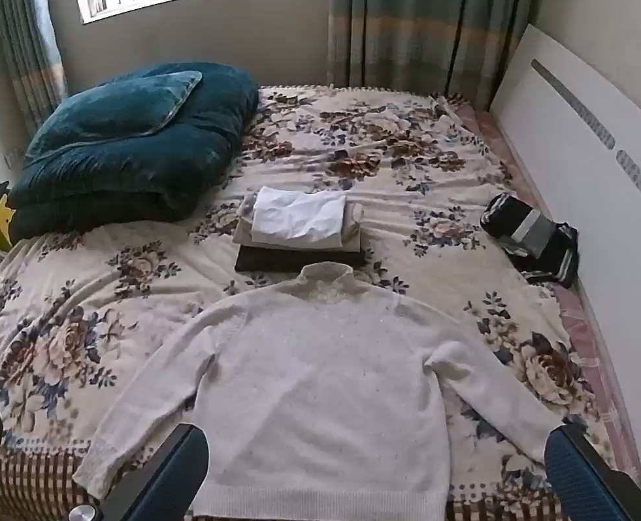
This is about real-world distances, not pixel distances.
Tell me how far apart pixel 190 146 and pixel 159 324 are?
49.2 centimetres

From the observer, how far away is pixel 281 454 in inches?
24.30

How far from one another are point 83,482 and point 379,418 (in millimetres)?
575

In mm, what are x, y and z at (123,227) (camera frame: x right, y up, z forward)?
(-568, 110, 1053)

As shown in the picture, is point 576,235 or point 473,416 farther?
point 576,235

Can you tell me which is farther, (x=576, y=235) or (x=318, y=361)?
(x=576, y=235)

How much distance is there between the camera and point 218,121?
116.1cm

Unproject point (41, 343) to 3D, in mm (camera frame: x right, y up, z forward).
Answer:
(-698, -172, 795)

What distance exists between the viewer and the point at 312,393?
0.698 meters

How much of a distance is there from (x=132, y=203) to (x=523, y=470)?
1.139 meters

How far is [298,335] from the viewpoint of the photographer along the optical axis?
0.792m

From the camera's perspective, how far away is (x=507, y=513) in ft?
1.701

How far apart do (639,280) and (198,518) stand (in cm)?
101.2

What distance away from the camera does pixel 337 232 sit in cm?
87.2

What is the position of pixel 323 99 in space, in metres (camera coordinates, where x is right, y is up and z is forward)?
(-0.005, 0.642, 1.504)

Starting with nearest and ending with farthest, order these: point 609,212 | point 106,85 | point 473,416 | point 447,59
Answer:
point 473,416 → point 609,212 → point 106,85 → point 447,59

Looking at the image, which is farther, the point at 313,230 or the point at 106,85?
the point at 106,85

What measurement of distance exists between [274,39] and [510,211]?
134.3 cm

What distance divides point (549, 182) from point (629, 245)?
0.429 metres

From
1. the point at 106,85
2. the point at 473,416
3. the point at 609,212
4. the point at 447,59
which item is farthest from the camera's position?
the point at 447,59

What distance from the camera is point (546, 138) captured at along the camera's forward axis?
1.149m

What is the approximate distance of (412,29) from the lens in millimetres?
1485

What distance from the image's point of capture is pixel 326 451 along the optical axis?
0.621 meters
